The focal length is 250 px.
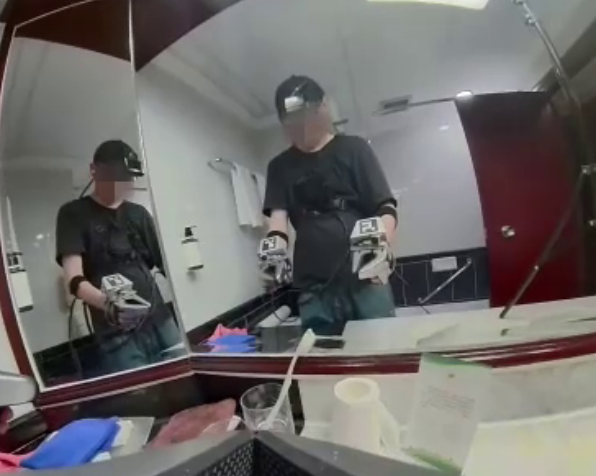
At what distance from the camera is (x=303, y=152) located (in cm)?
101.7

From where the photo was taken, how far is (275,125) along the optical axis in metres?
1.915

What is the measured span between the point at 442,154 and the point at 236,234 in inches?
78.79

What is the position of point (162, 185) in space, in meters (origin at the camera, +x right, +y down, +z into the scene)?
(-0.503, -0.221, 0.877)

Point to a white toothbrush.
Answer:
(298,352)

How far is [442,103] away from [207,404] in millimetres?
2369

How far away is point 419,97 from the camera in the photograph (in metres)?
1.892

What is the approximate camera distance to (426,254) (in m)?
2.275

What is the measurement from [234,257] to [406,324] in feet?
2.802

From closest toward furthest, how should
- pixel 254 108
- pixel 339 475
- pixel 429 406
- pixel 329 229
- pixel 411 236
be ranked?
1. pixel 339 475
2. pixel 429 406
3. pixel 329 229
4. pixel 254 108
5. pixel 411 236

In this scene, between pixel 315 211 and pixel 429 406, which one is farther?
pixel 315 211

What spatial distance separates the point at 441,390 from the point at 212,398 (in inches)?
16.67

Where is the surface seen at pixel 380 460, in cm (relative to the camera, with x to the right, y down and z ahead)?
(3.1, 7.0, 5.9)

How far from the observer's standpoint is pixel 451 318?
2.486 feet

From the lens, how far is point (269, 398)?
342mm

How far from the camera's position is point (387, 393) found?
30.7 cm

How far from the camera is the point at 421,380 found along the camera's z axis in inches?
10.93
